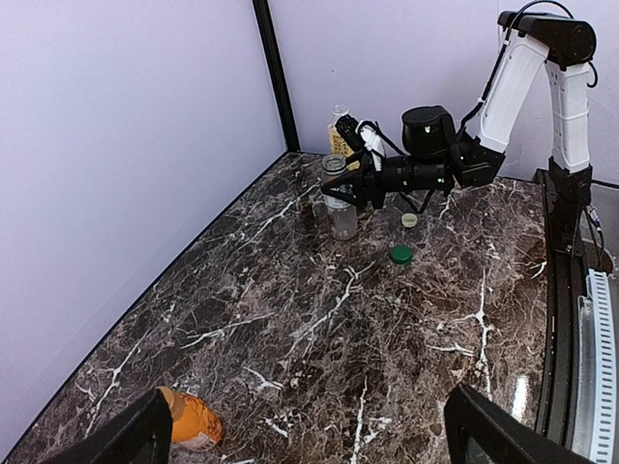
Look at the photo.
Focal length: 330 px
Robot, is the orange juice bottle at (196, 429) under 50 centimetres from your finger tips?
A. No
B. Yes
B. Yes
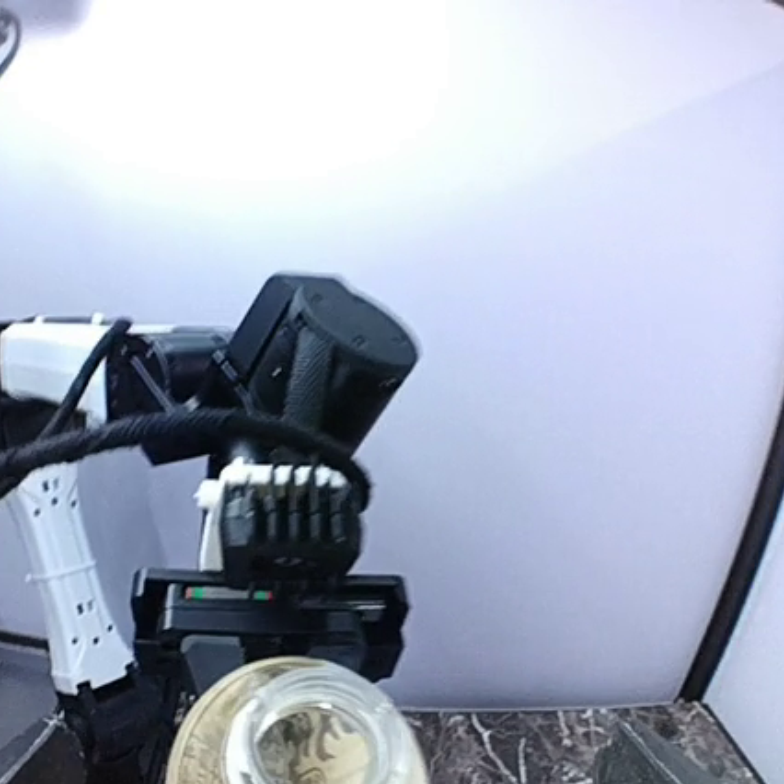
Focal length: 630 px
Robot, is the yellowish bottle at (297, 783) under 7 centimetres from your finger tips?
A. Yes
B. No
A. Yes
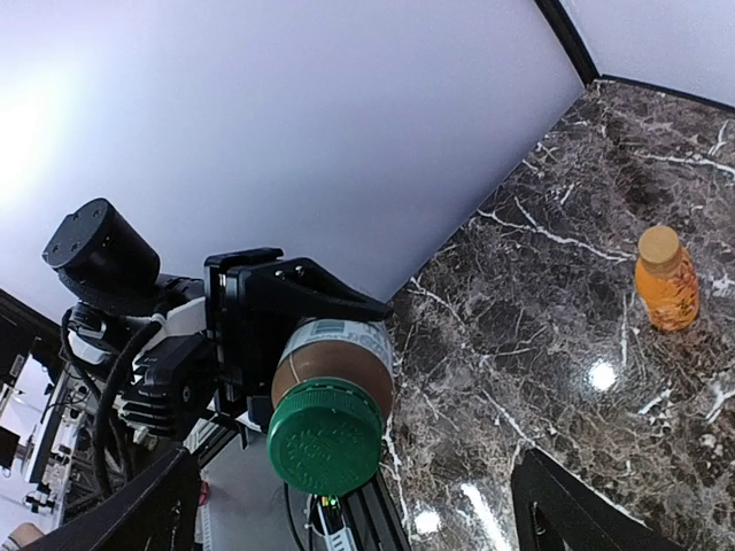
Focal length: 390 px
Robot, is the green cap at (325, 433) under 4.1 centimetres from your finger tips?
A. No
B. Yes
B. Yes
